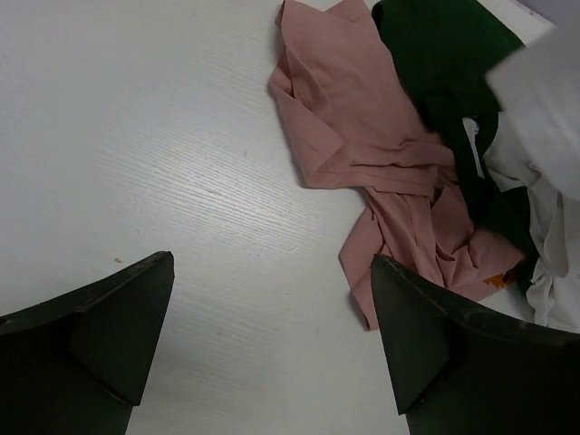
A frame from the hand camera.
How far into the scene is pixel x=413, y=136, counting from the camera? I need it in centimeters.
39.5 cm or so.

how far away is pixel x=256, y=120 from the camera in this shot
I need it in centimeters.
I'd estimate 35.4 cm.

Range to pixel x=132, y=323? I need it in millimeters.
112 mm or so.

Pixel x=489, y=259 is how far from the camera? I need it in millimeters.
Roughly 396 mm.

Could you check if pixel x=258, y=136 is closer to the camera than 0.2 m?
No

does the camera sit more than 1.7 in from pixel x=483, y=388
Yes

